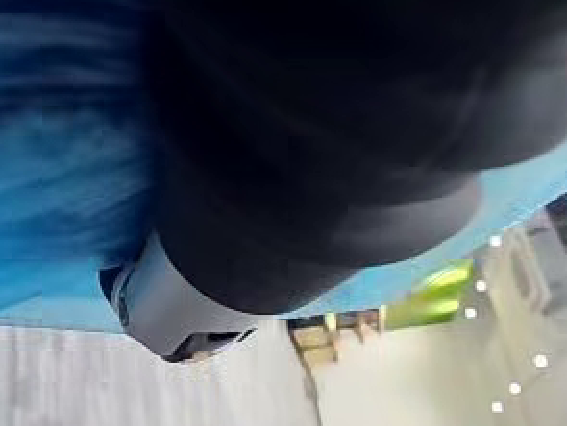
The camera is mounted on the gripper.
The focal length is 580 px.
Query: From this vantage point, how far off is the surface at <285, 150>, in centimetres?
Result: roughly 6.7cm
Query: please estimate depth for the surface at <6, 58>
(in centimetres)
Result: roughly 7.0cm
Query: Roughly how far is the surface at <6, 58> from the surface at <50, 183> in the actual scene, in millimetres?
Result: roughly 22mm
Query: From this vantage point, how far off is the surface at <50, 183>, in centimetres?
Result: roughly 8.6cm
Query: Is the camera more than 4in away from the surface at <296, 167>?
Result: no
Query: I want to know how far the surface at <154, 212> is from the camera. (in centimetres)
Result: roughly 8.9cm
